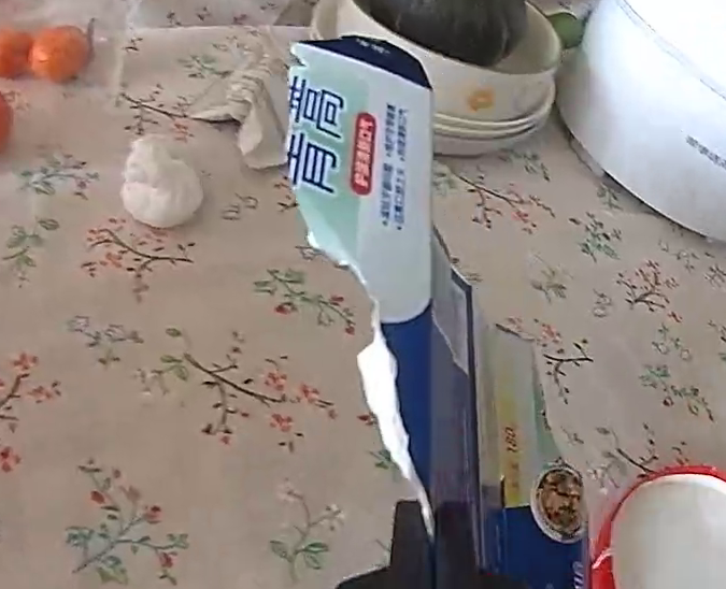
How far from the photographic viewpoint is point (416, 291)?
0.114 metres

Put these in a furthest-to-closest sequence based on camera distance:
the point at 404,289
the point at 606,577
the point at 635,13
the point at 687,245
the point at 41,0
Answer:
the point at 687,245 > the point at 635,13 > the point at 41,0 > the point at 606,577 > the point at 404,289

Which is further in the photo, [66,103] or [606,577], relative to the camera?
[66,103]

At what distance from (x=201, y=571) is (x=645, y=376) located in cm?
26.2

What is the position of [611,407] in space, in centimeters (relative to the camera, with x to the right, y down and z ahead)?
(13.1, 5.9, 32.9)

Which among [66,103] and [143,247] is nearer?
[143,247]

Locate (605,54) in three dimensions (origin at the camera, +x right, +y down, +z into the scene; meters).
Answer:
(0.168, -0.176, 0.431)

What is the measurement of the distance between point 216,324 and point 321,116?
196 millimetres

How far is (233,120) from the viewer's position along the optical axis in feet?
1.297

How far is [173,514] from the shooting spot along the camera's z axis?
0.774 ft

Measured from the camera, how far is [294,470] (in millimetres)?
262

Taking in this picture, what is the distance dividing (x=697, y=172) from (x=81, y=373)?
396 millimetres

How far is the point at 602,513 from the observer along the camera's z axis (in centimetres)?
28.6

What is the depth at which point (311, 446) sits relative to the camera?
272mm

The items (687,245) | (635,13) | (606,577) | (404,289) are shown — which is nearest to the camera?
(404,289)

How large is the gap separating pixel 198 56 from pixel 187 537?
328 millimetres

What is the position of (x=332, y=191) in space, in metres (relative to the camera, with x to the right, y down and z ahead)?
(-0.005, -0.018, 0.113)

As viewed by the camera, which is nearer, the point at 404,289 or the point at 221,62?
the point at 404,289

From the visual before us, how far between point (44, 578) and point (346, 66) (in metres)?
0.201

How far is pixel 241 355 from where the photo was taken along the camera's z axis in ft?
0.953

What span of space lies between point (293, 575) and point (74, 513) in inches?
3.43

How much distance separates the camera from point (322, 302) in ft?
1.059

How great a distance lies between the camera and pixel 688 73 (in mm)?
378
